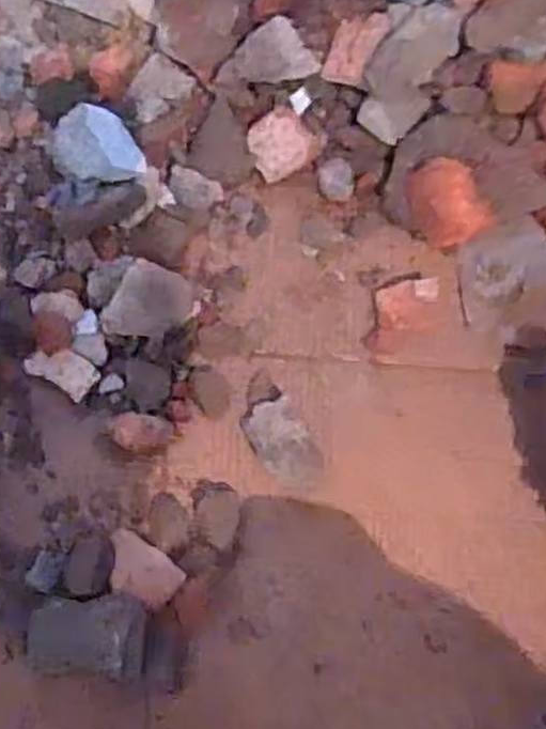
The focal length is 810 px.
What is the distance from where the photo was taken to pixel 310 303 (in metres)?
0.579

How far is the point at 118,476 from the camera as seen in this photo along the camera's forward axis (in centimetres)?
53.1

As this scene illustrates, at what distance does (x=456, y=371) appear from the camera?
590mm

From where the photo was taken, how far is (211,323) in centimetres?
55.2

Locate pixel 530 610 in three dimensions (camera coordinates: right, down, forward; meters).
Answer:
(0.172, 0.169, 0.565)

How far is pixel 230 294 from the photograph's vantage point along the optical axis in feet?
1.847

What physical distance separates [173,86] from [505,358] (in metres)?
0.299

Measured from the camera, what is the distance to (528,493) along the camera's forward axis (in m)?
0.581

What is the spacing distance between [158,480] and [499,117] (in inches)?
13.58

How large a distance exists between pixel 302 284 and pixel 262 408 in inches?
3.88

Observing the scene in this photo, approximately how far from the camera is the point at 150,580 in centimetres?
50.6

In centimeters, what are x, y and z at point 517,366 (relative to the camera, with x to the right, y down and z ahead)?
(16.8, 0.3, 59.2)

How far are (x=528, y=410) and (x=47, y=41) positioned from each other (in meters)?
0.419

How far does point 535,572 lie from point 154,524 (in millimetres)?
263

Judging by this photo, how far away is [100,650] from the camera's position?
0.463 meters

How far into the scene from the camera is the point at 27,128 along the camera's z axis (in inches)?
21.45

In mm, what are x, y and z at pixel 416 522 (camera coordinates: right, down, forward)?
(97, 111, 574)

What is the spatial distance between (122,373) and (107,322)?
39 millimetres
